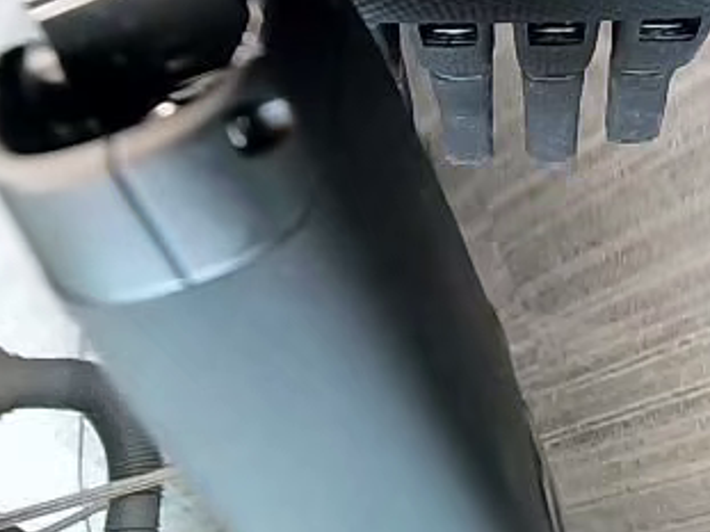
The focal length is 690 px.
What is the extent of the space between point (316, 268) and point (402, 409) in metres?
0.016

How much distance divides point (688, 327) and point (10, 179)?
0.680 m

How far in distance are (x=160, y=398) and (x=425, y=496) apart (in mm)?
25

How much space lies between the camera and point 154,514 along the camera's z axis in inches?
24.24

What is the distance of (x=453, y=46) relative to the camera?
0.124 m

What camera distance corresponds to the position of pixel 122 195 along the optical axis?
0.153 ft

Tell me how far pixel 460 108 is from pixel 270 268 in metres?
0.109

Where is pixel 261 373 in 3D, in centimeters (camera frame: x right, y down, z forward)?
(-0.7, 0.8, 5.5)

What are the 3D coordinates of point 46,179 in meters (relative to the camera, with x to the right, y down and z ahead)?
(-0.019, -0.006, 0.047)

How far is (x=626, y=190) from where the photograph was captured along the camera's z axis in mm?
679

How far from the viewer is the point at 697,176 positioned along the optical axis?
0.617 m

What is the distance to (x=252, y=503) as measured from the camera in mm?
63

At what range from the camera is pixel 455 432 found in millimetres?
64

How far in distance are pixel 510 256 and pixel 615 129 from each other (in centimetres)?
64.9

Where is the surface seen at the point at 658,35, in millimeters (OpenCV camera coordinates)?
(53, -41, 113)

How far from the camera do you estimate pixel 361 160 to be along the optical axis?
0.055 m

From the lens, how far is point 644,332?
2.187ft

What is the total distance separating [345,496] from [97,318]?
2.5cm
